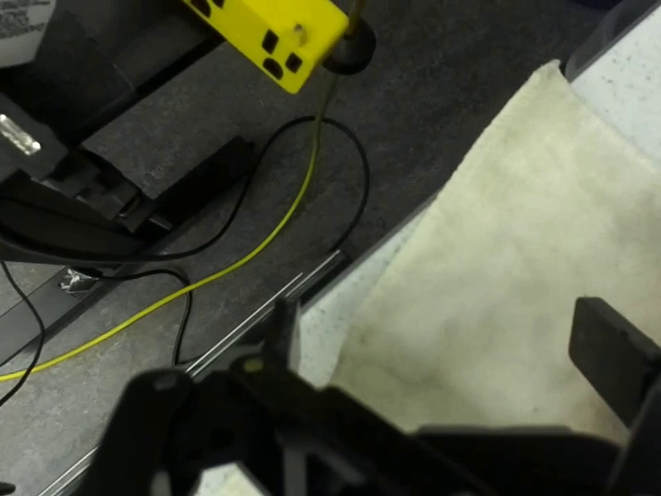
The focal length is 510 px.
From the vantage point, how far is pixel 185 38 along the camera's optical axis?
241 mm

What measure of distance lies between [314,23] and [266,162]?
89.8 cm

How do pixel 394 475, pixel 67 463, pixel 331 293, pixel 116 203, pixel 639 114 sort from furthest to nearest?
pixel 67 463 > pixel 116 203 > pixel 639 114 > pixel 331 293 > pixel 394 475

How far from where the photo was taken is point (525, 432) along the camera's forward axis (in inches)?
3.78

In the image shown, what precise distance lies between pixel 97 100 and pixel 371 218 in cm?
89.3

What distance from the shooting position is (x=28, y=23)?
0.614ft

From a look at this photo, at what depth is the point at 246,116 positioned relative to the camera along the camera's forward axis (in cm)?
108.7

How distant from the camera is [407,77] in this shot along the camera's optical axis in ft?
3.750

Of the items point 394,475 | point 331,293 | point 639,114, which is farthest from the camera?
point 639,114

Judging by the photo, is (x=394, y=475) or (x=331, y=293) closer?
(x=394, y=475)

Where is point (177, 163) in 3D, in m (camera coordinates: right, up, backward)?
(-0.321, 0.177, -1.062)

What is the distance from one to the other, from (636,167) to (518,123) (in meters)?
0.057

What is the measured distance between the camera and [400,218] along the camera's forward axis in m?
1.111

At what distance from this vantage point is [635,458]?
0.078m

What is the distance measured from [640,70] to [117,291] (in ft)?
3.236

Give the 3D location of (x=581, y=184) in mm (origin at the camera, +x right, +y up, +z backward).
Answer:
(104, 26, -208)

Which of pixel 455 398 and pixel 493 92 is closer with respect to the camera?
pixel 455 398

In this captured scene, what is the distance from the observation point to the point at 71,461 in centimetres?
98.8

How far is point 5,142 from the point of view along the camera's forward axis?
189mm

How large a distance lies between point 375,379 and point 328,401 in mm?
100

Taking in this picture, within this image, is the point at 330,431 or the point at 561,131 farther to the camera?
the point at 561,131

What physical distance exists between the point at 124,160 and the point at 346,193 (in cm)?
46.9

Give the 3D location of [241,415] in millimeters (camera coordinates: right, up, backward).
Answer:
(-20, -38, -113)
